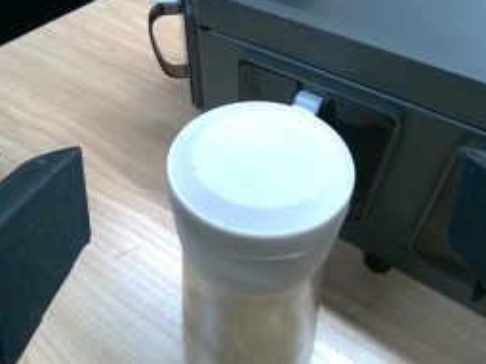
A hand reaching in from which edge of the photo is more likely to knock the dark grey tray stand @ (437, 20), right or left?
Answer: right
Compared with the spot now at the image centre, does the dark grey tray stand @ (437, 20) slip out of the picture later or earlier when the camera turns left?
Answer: earlier
